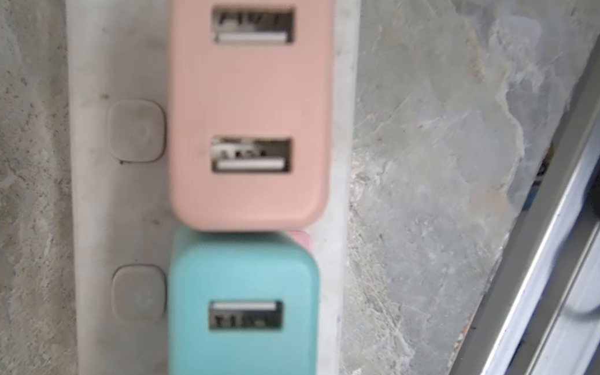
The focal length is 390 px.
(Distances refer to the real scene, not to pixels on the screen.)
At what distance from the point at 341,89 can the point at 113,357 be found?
0.094 metres

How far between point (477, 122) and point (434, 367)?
0.087m

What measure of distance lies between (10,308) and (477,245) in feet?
0.568

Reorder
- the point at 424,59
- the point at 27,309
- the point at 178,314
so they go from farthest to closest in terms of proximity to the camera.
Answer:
the point at 424,59 > the point at 27,309 > the point at 178,314

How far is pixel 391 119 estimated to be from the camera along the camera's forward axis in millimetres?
151

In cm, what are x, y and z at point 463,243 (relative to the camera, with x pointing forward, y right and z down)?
(16.2, 5.8, 2.1)

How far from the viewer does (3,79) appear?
11.2 centimetres

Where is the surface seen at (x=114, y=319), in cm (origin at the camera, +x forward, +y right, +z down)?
(9.7, -5.2, 3.4)

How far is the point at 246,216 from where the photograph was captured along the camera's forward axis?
6.1 cm

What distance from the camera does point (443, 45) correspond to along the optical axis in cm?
15.5

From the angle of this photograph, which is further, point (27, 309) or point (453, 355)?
point (453, 355)

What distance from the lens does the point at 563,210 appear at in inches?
6.69

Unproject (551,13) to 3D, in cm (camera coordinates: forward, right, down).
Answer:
(16.5, 8.3, -5.5)

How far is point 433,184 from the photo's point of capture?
15.7cm

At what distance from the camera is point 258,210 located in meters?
0.061

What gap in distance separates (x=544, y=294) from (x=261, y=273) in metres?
0.147

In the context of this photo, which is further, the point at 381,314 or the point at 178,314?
the point at 381,314

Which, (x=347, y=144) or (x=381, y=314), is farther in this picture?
(x=381, y=314)

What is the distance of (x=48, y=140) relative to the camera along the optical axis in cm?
11.7

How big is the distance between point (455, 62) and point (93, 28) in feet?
0.400

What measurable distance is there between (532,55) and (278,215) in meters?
0.139

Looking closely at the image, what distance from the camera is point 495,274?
0.166 m

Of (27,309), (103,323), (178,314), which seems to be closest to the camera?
(178,314)
